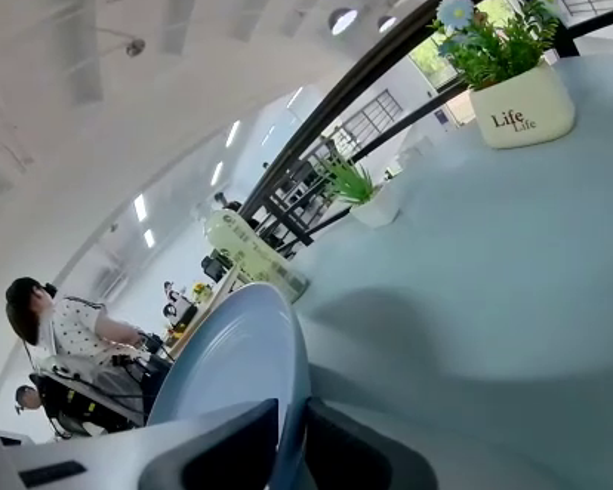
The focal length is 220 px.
Need depth of the blue plate seen at column 243, row 351 from the camera. In cm, please. Answer: 17.4
Need depth of the spot at pixel column 271, row 468 from the camera. In cm, please. Answer: 6.8
Need depth of the spot at pixel column 440, row 249 from the camera. In cm, please. Answer: 20.4
